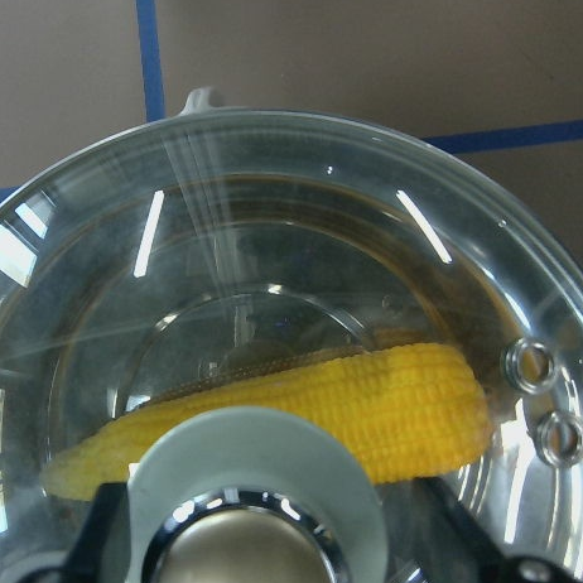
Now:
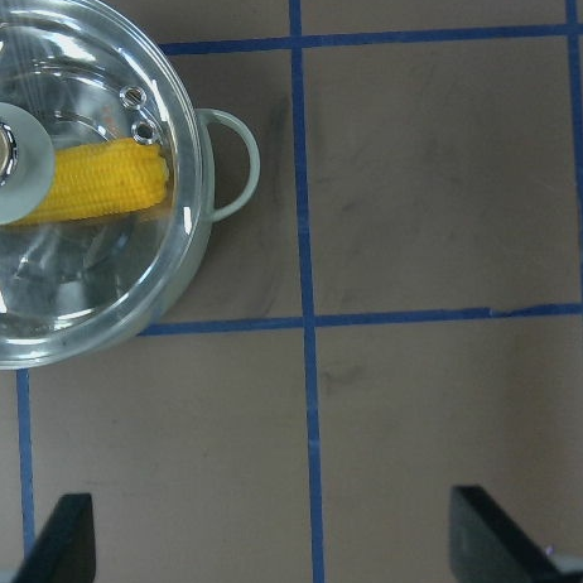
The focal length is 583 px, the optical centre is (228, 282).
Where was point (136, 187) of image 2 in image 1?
[446, 453]
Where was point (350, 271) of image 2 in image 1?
out of view
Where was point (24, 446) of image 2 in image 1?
out of view
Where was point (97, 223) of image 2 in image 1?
hidden
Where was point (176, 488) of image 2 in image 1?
out of view
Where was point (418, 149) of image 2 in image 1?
out of view
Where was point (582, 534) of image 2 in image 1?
out of view
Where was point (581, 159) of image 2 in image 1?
out of view
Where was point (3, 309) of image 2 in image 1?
out of view
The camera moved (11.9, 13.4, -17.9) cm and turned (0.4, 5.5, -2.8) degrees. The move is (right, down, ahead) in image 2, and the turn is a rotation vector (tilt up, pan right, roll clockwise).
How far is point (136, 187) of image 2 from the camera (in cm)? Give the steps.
Same point in image 1: (446, 453)
Lens distortion: small
With the camera's turn undone = (446, 453) rotated by (-0.4, -5.5, 2.8) degrees = (376, 461)
Disparity in y = 461 - 187 = 274 px
Pixels from centre = 461 - 282 = 179 px
Depth = (focal length * move down - pixels from centre * move ahead) / disparity = (583 * 13.4 - 179 * (-17.9)) / 274 = (7812.2 - (-3204.1)) / 274 = 11016.3 / 274 = 40.2 cm
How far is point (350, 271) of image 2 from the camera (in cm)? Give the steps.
Same point in image 1: out of view, so can't triangulate
Depth by eye ≈ 49.1 cm
